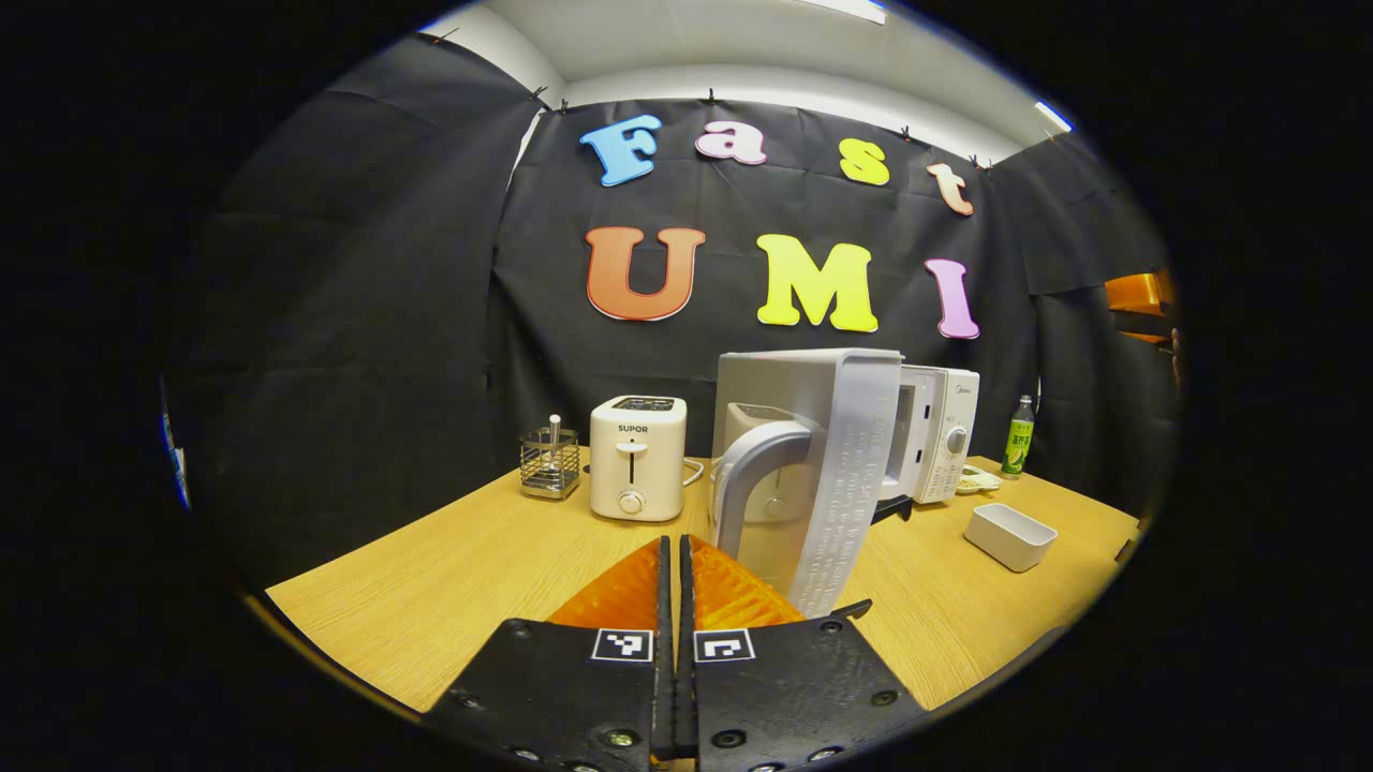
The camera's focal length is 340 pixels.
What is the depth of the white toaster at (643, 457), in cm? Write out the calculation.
Real size ≈ 11.4 cm
Edges: (590, 456), (683, 459)
Apparent size = √((683 − 590)² + (459 − 456)²) = 93 px
Depth = focal length × real size ÷ apparent size = 340 × 11.4 ÷ 93 = 41.7 cm
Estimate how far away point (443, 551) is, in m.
0.265
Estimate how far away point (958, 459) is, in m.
0.380
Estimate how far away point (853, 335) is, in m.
0.793
